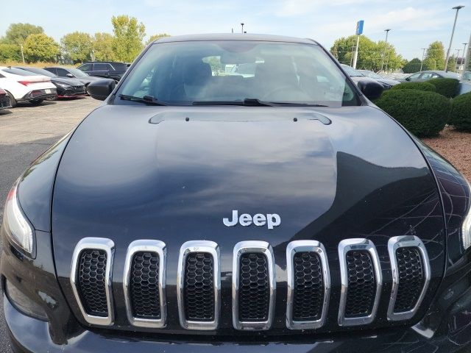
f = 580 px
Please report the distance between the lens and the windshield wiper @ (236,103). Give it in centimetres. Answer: Around 310 centimetres.
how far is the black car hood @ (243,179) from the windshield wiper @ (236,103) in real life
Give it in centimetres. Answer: Around 94 centimetres.
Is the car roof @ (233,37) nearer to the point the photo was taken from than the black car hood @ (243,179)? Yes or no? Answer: No.
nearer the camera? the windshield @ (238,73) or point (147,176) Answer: Point (147,176).
